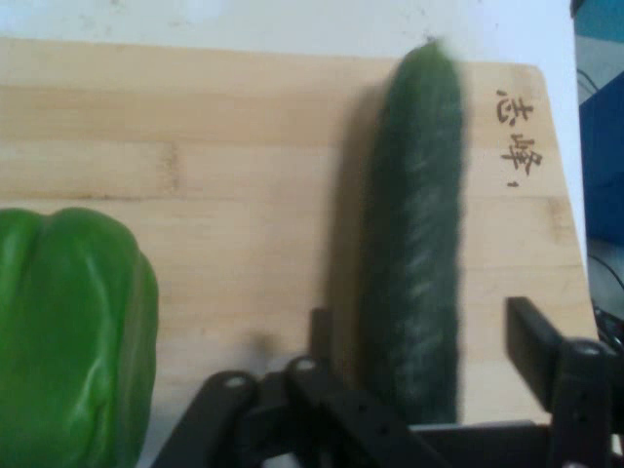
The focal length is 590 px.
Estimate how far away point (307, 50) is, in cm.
27.9
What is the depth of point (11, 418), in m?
0.150
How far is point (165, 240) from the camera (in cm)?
23.1
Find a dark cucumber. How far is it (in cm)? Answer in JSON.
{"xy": [408, 355], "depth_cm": 19.1}
